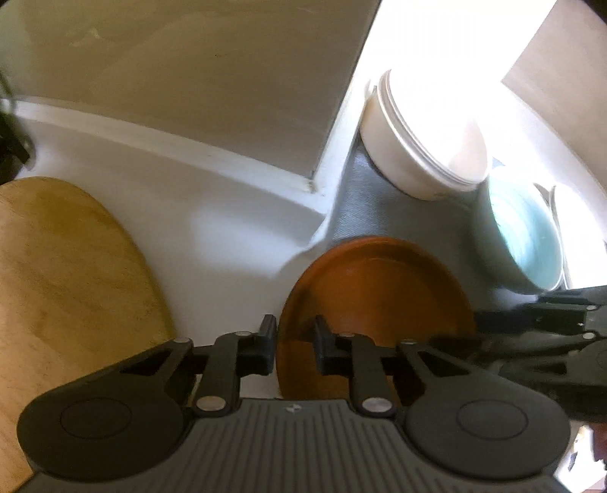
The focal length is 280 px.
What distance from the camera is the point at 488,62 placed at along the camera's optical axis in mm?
294

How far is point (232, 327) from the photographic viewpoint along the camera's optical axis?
16.8 cm

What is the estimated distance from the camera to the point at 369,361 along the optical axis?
8.1 centimetres

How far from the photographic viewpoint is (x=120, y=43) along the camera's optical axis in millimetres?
81

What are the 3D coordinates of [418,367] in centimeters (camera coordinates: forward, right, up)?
(7.3, 3.5, -3.4)

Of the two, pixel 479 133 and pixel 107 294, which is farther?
pixel 479 133

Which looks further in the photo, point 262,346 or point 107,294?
point 107,294

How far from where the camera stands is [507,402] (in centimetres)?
4.9

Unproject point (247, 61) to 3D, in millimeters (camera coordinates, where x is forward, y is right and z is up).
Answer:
(85, -19, 69)

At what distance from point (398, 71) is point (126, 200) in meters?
0.238

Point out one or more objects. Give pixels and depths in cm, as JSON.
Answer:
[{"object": "wooden board", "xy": [65, 272], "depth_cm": 14.4}]

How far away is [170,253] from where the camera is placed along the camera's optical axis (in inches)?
6.94

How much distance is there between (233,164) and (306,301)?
0.092 meters

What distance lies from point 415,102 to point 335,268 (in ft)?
0.508

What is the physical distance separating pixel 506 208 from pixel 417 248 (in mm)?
150

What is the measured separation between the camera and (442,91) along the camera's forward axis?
218mm

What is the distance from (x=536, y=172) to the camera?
0.324 meters

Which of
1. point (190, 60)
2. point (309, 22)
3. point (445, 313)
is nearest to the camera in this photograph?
point (309, 22)
